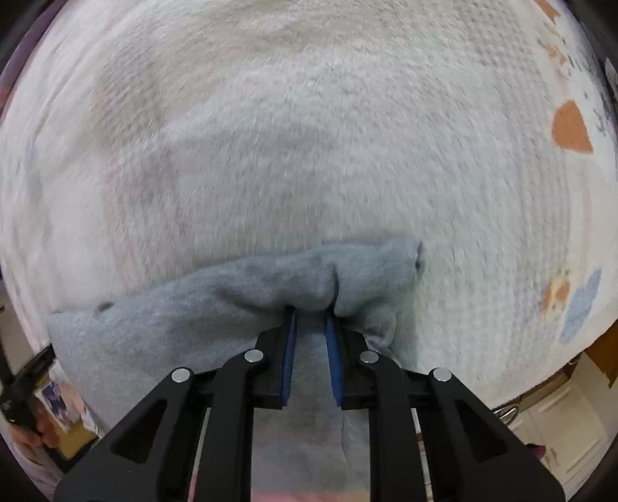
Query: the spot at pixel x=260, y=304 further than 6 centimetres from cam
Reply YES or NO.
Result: YES
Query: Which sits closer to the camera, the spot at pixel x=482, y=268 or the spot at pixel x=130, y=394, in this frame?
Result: spot at pixel x=482, y=268
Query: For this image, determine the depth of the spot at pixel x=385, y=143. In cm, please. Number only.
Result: 10.1
